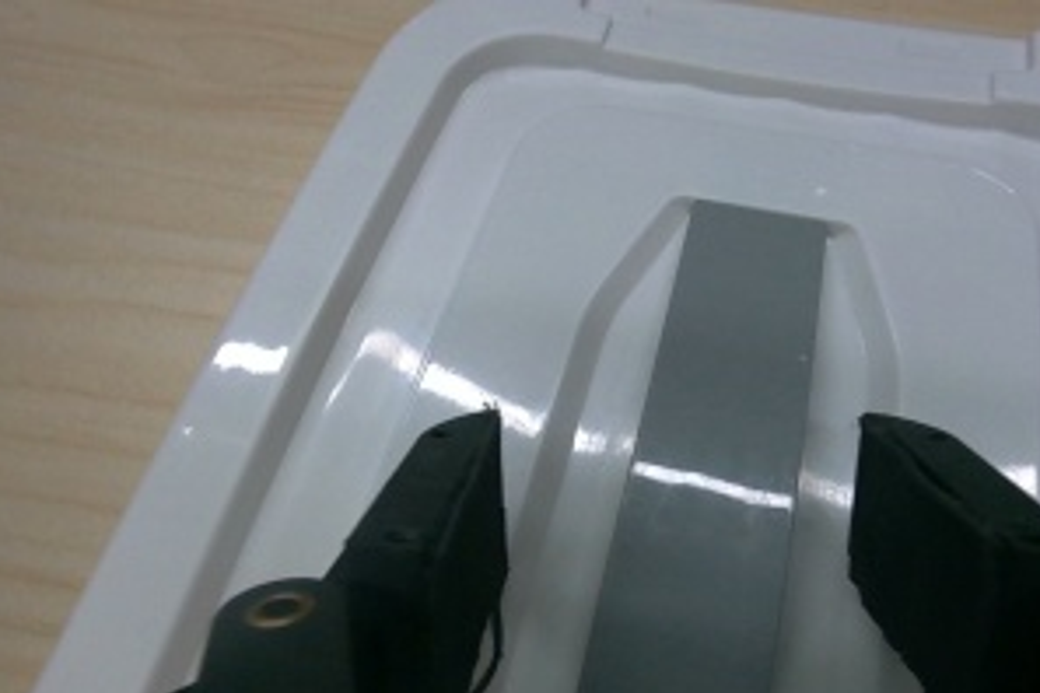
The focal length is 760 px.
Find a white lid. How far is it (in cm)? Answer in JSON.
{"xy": [397, 299], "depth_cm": 13.8}
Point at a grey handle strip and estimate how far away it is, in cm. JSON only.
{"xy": [712, 474], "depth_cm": 11.7}
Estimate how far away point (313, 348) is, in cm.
13.1
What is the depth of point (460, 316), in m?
0.14
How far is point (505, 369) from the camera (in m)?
0.13
